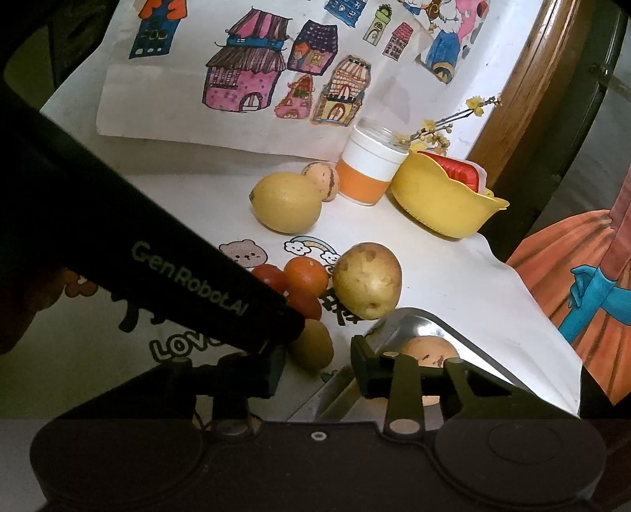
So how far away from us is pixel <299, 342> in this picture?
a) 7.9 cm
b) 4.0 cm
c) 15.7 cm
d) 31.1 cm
c

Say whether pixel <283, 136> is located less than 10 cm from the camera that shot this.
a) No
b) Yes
a

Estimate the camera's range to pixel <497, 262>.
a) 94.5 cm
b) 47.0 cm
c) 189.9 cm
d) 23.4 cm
b

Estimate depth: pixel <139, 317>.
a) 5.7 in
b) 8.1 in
a

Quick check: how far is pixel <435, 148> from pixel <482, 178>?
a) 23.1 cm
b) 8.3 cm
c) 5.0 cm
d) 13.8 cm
b

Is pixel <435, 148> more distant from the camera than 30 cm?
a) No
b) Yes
b

